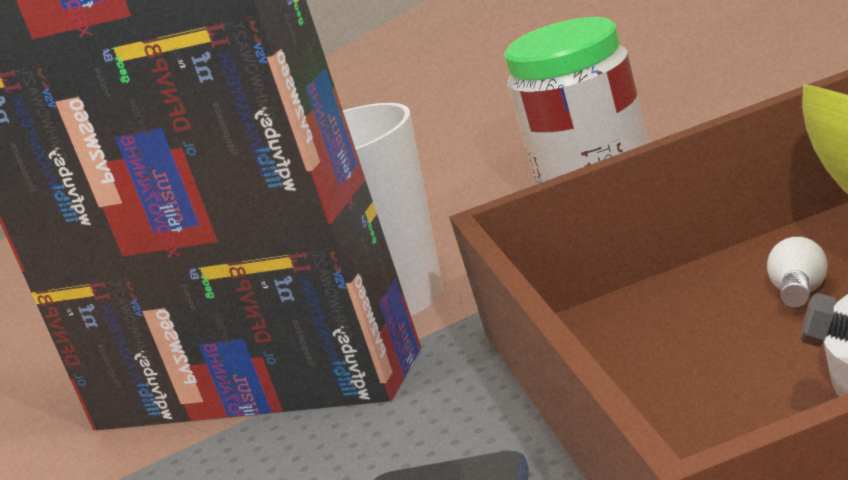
[INFO] camera depth of the bulb at (797, 269): 679 millimeters
[INFO] which farther the surface at (122, 277) vs the surface at (450, 255): the surface at (450, 255)
[INFO] the jar at (573, 96) range from camera: 824 millimeters
[INFO] camera-to-surface at (414, 229) distance: 803 millimeters
[INFO] closest to lens, the surface at (457, 195) or the surface at (135, 380): the surface at (135, 380)
[INFO] the surface at (337, 72) camera depth: 1387 millimeters
[INFO] the surface at (566, 245) distance to camera: 748 millimeters
